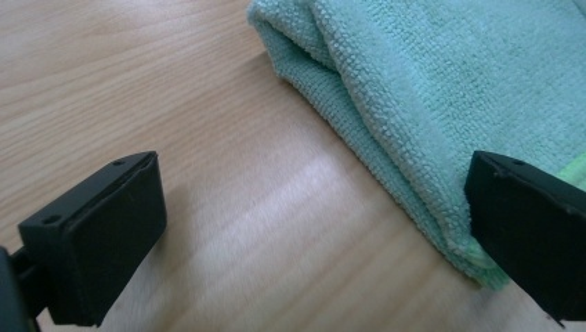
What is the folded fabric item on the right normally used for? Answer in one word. Cleaning
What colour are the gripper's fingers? The gripper's fingers are black.
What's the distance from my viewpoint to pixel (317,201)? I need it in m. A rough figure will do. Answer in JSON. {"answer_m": 0.10}
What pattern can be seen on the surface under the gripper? Light wood grain
